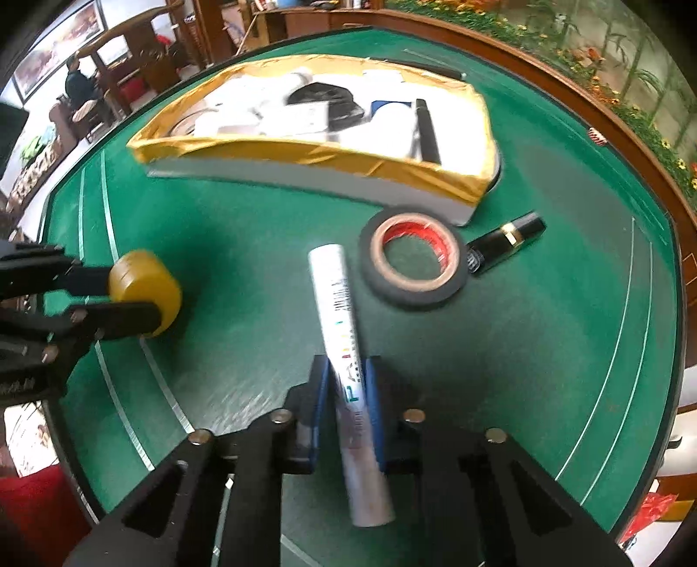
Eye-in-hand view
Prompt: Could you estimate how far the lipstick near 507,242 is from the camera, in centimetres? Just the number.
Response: 13.7

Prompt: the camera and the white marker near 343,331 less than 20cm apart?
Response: Yes.

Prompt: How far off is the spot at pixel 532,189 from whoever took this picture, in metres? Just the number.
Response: 0.180

